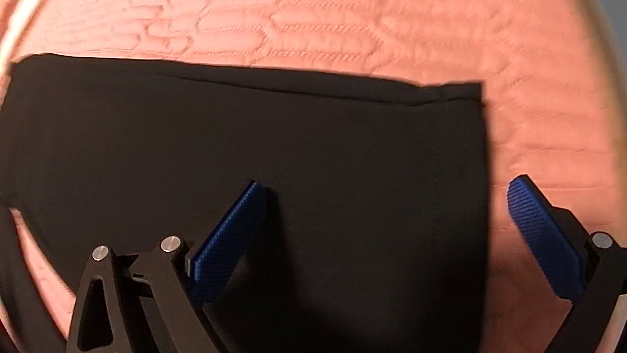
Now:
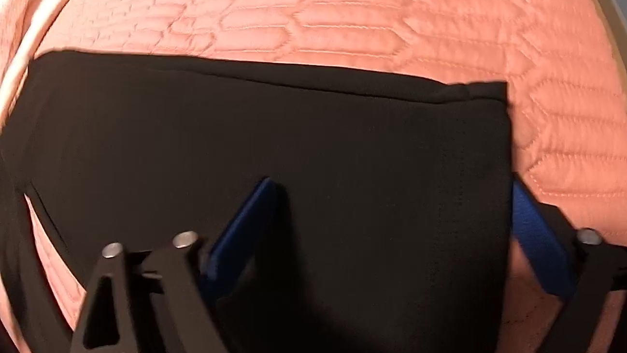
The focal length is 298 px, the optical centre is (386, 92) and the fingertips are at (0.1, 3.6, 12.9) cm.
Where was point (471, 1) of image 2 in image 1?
[447, 0]
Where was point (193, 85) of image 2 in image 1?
[172, 90]
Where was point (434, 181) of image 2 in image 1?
[412, 182]
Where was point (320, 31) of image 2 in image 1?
[297, 32]
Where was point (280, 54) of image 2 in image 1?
[258, 57]
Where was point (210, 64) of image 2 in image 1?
[188, 69]
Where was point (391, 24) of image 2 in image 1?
[368, 24]
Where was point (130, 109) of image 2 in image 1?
[112, 115]
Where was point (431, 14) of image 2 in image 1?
[408, 14]
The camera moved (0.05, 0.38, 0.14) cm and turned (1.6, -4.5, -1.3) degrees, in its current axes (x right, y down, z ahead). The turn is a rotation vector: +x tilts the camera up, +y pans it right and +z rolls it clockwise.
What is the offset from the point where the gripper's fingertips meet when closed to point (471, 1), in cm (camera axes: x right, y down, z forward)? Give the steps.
Match in image 1: (447, 0)
Lens distortion: small
Corrected for the turn = (447, 0) rotated by (-1.6, 4.5, 1.3) degrees = (473, 9)
Parallax in y = 9 - 1 = 8 px, too small to triangulate
Estimated depth ≈ 13.9 cm
Right of the camera ≈ 4.3 cm
Down from the camera ≈ -4.6 cm
Offset = (right, down, depth) - fingertips = (4.3, -4.6, 13.9) - (0.1, 3.6, 12.9) = (4.2, -8.2, 1.0) cm
Between the fingers? no
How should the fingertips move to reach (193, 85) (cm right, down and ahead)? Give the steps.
Match in image 1: (172, 90)
Lens distortion: too large to triangulate
Estimated depth ≈ 13.6 cm
Right of the camera ≈ -10.4 cm
Down from the camera ≈ -0.4 cm
Offset = (right, down, depth) - fingertips = (-10.4, -0.4, 13.6) - (0.1, 3.6, 12.9) = (-10.5, -4.0, 0.7) cm
Between the fingers? no
